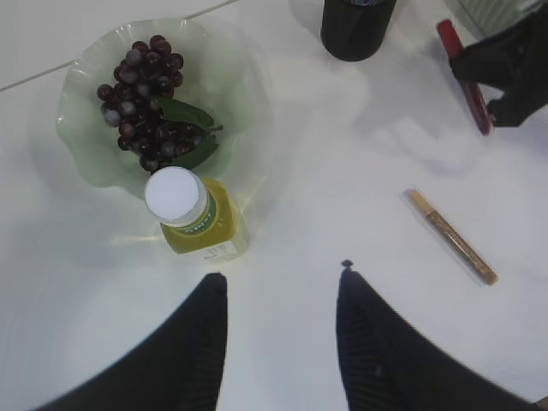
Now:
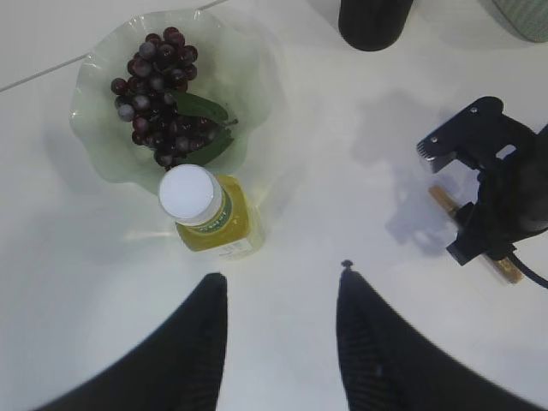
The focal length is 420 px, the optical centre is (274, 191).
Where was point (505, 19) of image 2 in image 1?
[480, 32]
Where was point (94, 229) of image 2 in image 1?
[79, 234]
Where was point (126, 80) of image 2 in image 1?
[112, 86]
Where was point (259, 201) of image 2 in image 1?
[243, 206]
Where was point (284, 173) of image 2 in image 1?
[268, 178]
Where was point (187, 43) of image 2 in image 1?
[173, 51]
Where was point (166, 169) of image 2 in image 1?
[152, 172]
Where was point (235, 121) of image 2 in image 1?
[221, 127]
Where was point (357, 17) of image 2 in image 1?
[338, 28]
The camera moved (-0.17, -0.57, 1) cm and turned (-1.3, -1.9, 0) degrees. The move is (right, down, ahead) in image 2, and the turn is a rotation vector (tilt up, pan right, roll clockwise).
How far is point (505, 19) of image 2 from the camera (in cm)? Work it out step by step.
Match in image 1: (480, 32)
Lens distortion: small
Without the rotation = (480, 32) rotated by (1.3, 1.9, 0) degrees = (500, 18)
Parallax in x = 500 - 505 = -5 px, too small to triangulate
Depth by eye ≈ 52.0 cm
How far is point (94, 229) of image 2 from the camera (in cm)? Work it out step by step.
Match in image 1: (79, 234)
Lens distortion: small
Without the rotation = (79, 234) rotated by (1.3, 1.9, 0) degrees = (96, 224)
Parallax in y = 224 - 229 = -5 px, too small to triangulate
Depth by eye ≈ 49.0 cm
